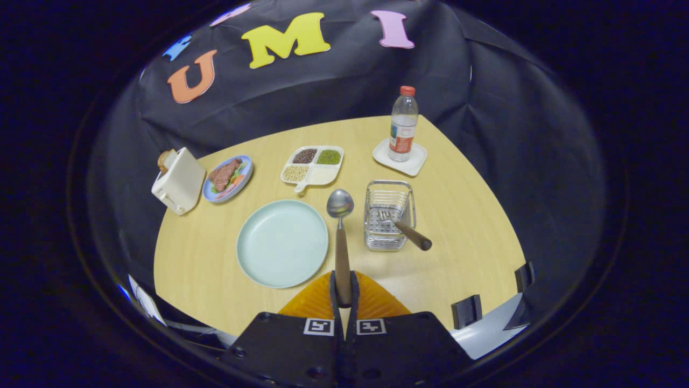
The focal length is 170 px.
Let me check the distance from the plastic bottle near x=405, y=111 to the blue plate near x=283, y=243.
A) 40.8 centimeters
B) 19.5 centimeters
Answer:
A
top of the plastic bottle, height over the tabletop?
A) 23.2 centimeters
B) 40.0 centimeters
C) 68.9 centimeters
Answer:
A
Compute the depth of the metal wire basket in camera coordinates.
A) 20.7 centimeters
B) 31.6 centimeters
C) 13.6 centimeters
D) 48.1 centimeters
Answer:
B
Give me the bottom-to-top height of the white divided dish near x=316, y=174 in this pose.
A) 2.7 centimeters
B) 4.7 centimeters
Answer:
A
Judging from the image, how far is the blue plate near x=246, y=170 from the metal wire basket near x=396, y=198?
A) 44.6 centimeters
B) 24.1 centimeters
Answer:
A
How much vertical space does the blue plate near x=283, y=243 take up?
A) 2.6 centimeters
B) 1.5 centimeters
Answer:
A
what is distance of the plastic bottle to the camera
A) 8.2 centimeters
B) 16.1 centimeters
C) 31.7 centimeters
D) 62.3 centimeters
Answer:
C
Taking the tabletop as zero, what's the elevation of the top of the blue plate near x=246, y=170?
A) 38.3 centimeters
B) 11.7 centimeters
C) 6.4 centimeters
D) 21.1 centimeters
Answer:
C
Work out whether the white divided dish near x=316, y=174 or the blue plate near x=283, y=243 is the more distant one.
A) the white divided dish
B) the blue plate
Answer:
A
